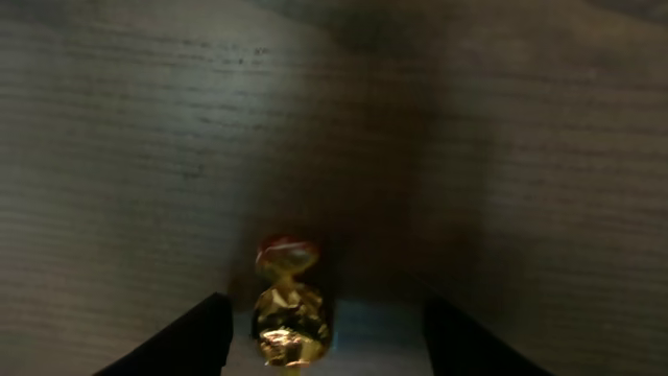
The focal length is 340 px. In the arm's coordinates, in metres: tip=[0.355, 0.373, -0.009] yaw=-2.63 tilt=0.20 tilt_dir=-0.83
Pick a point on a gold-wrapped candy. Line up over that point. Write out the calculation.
Gold-wrapped candy: at (290, 328)
Spot straight below the gripper: (333, 296)
Gap right in the picture: about -0.009 m
Gap up in the picture: about 0.000 m
Picture right, in the arm's axes = (cos(yaw), sin(yaw)) = (cos(-2.63), sin(-2.63)) = (-0.872, -0.490)
Picture up, in the arm's axes = (-sin(yaw), cos(yaw)) = (0.490, -0.872)
Move = gap right * picture right + gap up * picture up = -0.009 * (-0.872, -0.490) + 0.000 * (0.490, -0.872) = (0.008, 0.004) m
Goal = tip + move = (0.355, 0.373) + (0.008, 0.004) = (0.363, 0.377) m
Distance to move = sqrt(0.008^2 + 0.004^2) = 0.009 m
Lined up before the move (within 0.02 m)? 0.009 < 0.02, so yes
